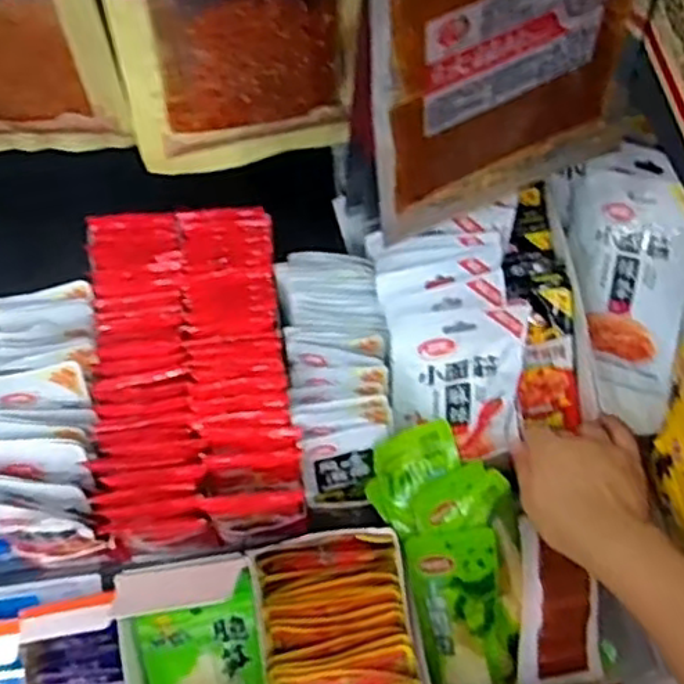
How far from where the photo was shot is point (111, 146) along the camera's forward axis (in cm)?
57.4

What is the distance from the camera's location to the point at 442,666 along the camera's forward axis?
2.054ft

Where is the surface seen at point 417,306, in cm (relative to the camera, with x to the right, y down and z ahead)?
(5.5, -2.7, 59.5)

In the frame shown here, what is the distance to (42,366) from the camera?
56.6 centimetres

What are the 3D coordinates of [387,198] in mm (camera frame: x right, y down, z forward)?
(29, -92, 512)

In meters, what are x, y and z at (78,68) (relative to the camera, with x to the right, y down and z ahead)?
(-0.168, -0.175, 0.503)

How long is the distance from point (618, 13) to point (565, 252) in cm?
23.5

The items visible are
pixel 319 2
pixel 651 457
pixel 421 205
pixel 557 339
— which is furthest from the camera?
pixel 557 339

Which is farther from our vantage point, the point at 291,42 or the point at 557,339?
the point at 557,339

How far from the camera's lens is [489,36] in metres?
0.430

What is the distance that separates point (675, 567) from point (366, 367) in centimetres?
22.9

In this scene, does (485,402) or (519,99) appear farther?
(485,402)

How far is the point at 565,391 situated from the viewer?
2.220ft

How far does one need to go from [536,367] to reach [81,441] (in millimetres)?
360

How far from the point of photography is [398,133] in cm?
46.8

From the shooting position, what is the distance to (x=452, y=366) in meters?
0.597

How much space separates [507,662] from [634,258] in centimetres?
33.7

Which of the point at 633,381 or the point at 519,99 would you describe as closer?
the point at 519,99

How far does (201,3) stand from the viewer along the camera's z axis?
46.0cm

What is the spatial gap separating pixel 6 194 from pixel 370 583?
1.622 ft

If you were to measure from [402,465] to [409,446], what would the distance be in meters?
0.014

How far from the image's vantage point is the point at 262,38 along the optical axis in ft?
1.570

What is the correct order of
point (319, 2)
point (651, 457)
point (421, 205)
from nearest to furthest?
point (319, 2)
point (421, 205)
point (651, 457)
